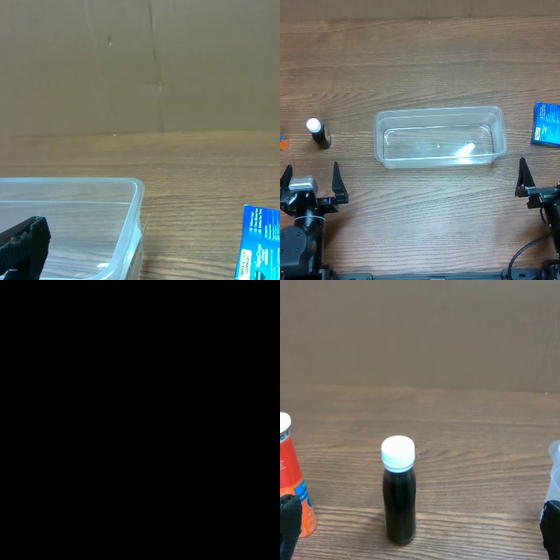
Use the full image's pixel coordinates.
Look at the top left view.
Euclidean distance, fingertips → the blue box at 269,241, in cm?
22.6 centimeters

